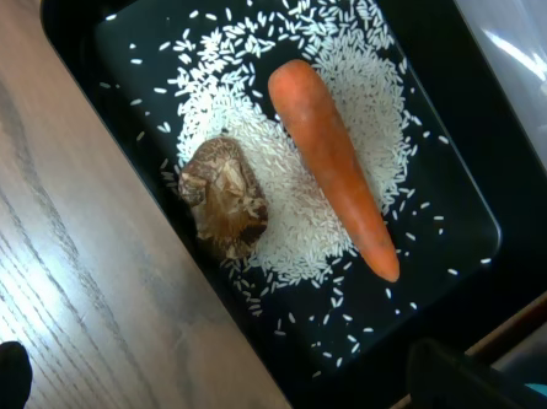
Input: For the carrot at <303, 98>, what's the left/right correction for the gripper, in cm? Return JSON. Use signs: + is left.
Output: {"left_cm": -4.4}
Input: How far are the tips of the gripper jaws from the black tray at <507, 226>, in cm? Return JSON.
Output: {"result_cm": 24.5}
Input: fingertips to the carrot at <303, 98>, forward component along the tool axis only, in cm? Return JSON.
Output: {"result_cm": 14.4}
